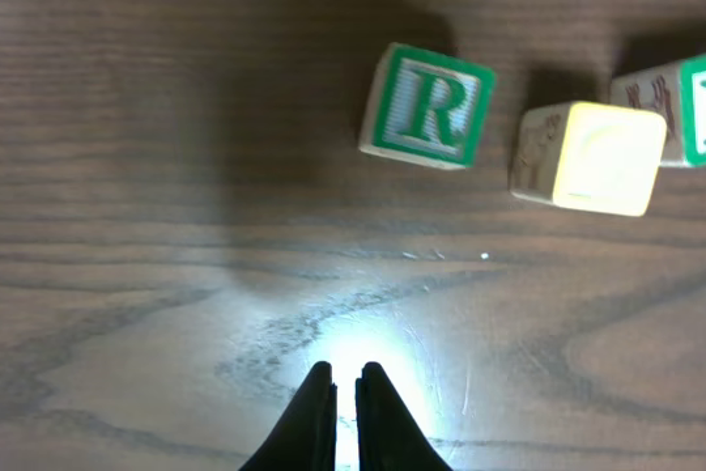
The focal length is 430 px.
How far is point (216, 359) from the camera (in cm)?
15.8
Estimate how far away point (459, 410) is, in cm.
16.8
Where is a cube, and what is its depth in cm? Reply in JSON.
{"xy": [698, 90], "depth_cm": 12.0}
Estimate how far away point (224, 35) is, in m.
0.137
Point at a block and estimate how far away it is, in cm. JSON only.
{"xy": [432, 89], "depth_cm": 11.5}
